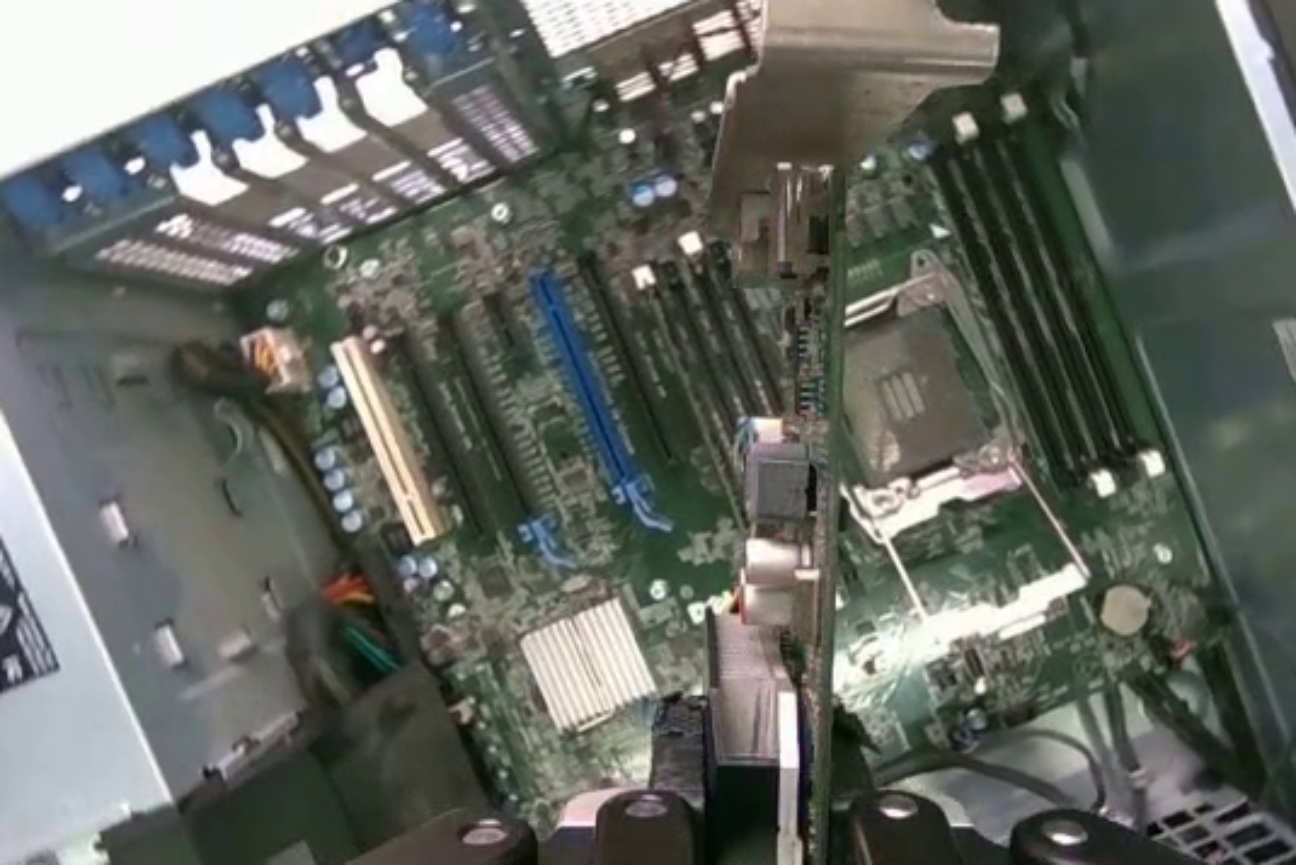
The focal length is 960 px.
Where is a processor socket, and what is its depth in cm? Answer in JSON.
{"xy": [921, 374], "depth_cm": 38.1}
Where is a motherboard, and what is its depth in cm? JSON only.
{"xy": [492, 556], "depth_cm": 39.0}
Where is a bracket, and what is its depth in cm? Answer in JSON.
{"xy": [870, 47], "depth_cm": 9.4}
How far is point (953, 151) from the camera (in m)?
0.38
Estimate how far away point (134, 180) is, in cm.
27.4
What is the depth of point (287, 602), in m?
0.34
